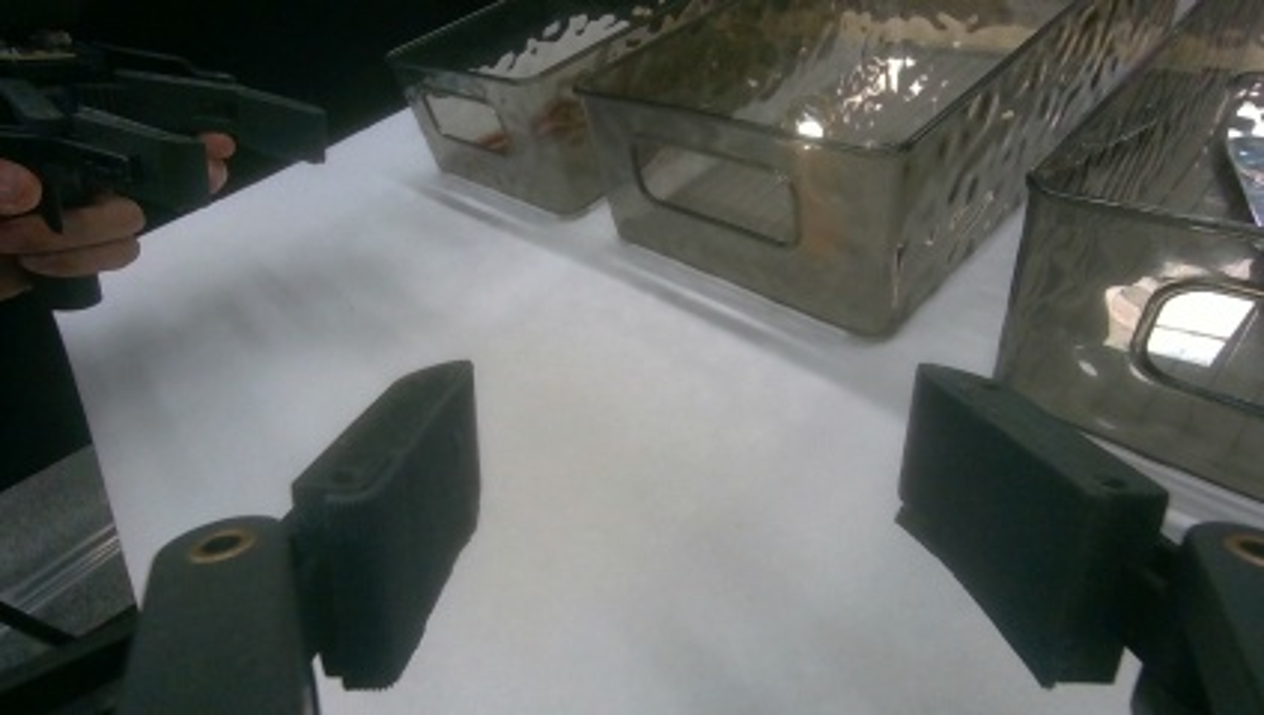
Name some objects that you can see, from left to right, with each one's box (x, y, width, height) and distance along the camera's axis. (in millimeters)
- transparent gray plastic bin: [388, 0, 322, 214], 327 mm
- transparent gray plastic bin: [578, 0, 597, 337], 197 mm
- transparent gray plastic bin: [996, 0, 268, 500], 159 mm

